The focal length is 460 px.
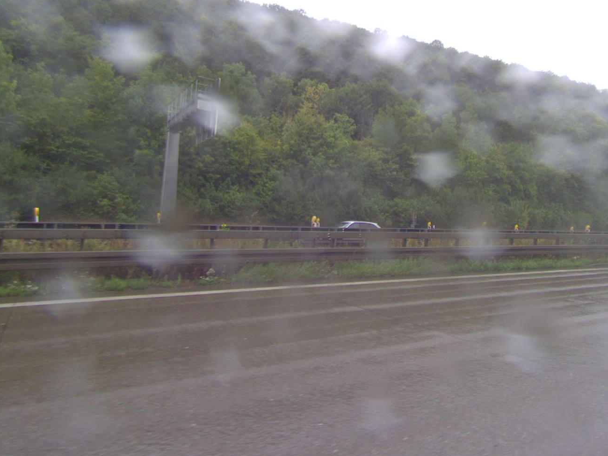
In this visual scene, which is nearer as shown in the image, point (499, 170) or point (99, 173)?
point (99, 173)

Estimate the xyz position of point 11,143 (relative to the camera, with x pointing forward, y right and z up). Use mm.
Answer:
(32353, -20020, 5604)

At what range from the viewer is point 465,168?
5215 cm

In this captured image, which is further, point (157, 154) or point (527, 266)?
point (157, 154)

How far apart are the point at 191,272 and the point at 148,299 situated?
110 centimetres

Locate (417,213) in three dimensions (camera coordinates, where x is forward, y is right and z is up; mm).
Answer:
(44654, 11125, 1417)

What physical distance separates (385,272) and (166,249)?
5.56 metres

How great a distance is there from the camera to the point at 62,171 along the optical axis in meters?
31.5

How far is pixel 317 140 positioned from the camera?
4165 cm

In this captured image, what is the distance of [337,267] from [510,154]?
170 feet

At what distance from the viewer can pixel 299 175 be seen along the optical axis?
42971 millimetres

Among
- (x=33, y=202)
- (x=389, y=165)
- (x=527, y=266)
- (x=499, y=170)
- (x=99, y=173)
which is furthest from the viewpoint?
(x=499, y=170)

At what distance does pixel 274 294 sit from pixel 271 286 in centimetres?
27

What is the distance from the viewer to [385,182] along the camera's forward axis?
44.4 meters

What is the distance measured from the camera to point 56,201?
102 ft

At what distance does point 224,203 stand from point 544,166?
43.2 m

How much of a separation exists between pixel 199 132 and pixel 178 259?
20.0 meters

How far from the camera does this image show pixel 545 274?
15368 mm

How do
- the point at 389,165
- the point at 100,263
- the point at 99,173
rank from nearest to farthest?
the point at 100,263 → the point at 99,173 → the point at 389,165

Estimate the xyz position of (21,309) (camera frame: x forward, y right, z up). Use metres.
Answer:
(7.90, -4.68, -1.30)

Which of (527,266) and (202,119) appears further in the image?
(202,119)

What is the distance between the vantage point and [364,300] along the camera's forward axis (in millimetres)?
12161

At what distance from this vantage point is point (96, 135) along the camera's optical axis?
113 feet
